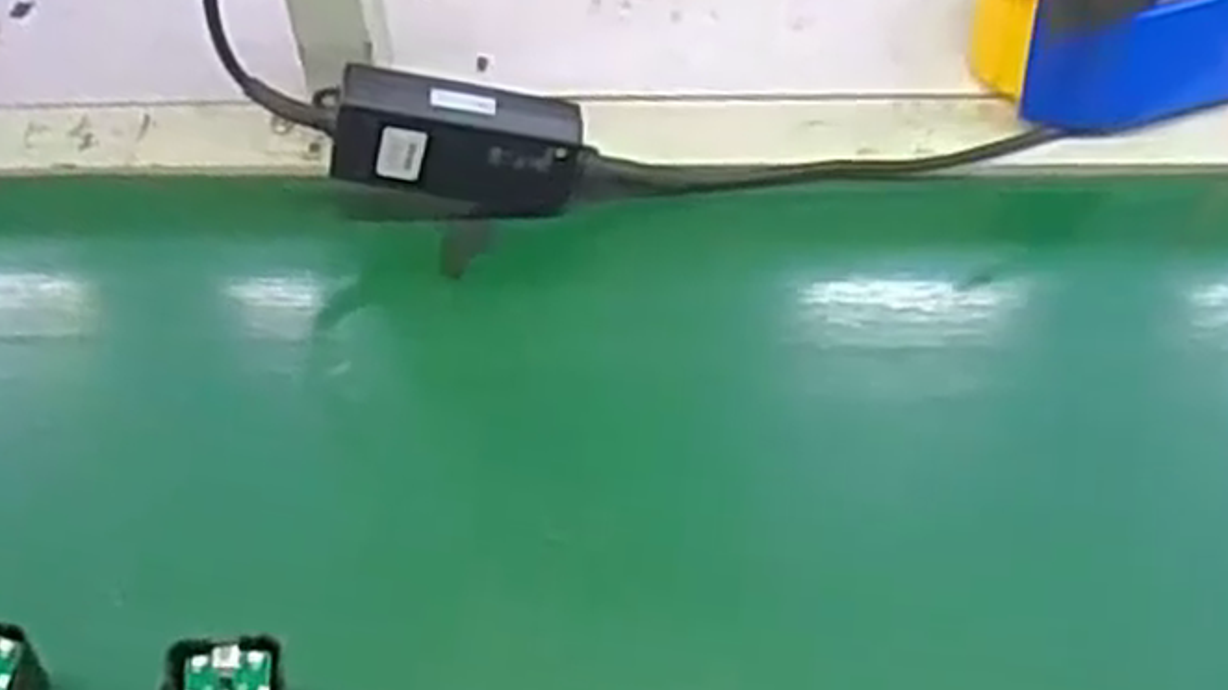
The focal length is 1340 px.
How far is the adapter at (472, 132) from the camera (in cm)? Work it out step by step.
Edges: (334, 122), (581, 169)
True span ≈ 12.0 cm
Span in pixels = √((581 − 334)² + (169 − 122)²) = 251 px
Depth = focal length × true span / span in pixels = 1340 × 12.0 / 251 = 64.1 cm
